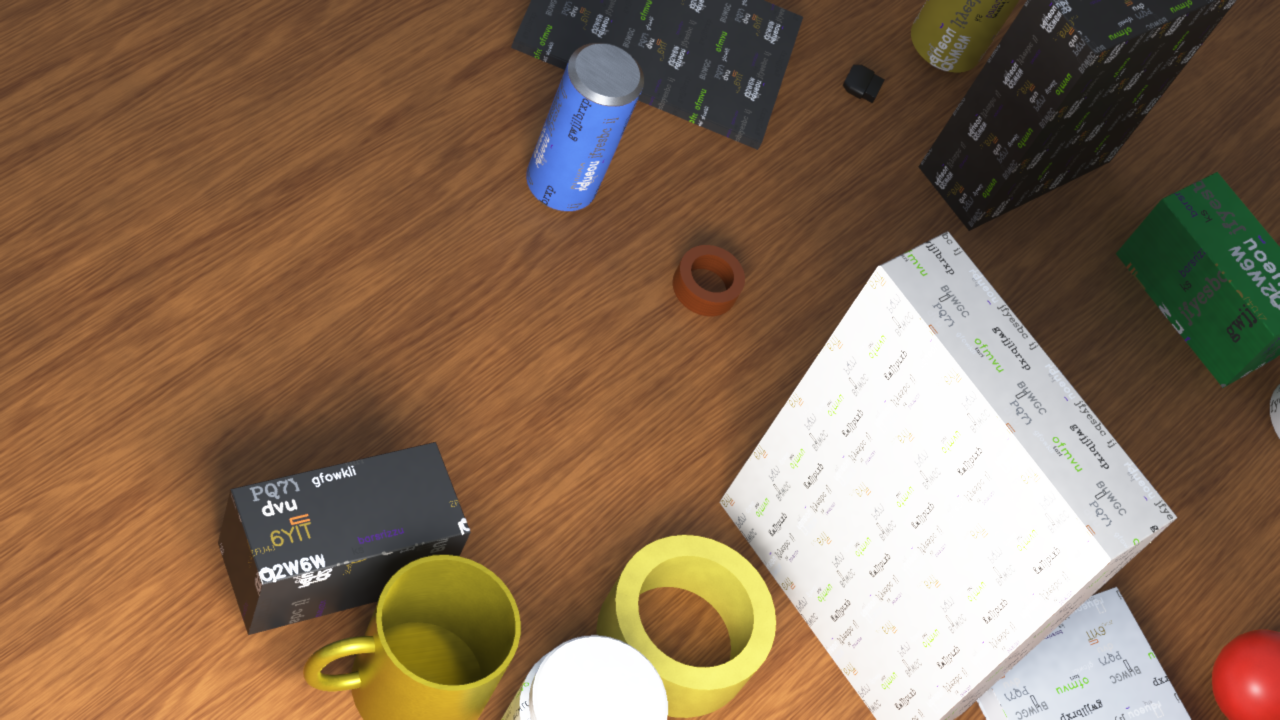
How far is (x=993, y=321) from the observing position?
1156 mm

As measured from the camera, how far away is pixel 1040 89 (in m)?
1.46

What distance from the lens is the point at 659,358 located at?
1.45m

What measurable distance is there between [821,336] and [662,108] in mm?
217

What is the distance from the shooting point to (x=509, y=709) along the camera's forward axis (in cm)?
121.5

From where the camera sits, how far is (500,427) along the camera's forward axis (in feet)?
4.54

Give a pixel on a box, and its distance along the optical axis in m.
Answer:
(938, 491), 1.193 m

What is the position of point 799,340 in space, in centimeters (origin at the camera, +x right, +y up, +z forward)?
(11.4, 1.4, 148.6)

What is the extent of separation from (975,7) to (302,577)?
0.71m

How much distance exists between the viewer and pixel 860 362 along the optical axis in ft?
3.95

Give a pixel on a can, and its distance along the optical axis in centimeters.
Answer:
(584,126), 140.0 centimeters

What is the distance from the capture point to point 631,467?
4.574 ft

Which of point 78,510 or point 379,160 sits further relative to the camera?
point 379,160

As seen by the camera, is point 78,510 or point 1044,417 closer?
point 1044,417

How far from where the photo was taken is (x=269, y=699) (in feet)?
4.08

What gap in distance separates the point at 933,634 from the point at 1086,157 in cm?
50.5

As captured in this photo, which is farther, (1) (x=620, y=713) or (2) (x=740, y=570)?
(2) (x=740, y=570)

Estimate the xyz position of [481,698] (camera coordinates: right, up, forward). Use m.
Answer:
(-0.093, -0.198, 1.209)

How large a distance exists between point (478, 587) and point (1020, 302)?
1.750 feet
